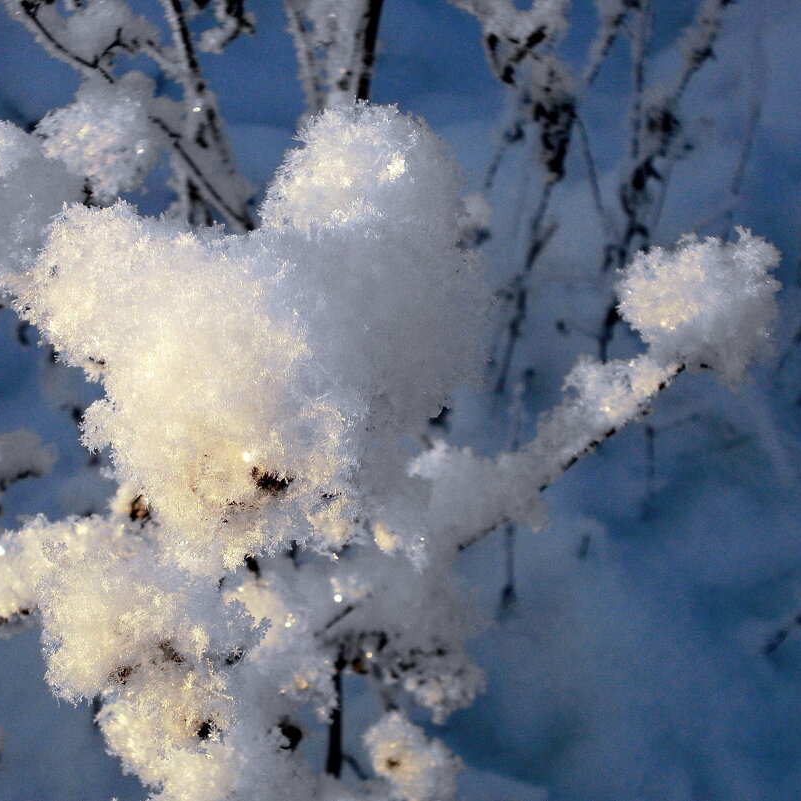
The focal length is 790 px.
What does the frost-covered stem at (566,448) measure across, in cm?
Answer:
1.0 centimeters
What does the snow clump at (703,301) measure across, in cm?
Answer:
2.3 centimeters
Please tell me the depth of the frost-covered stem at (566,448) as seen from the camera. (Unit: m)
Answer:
0.150 meters
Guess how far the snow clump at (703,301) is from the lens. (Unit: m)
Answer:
0.117 meters
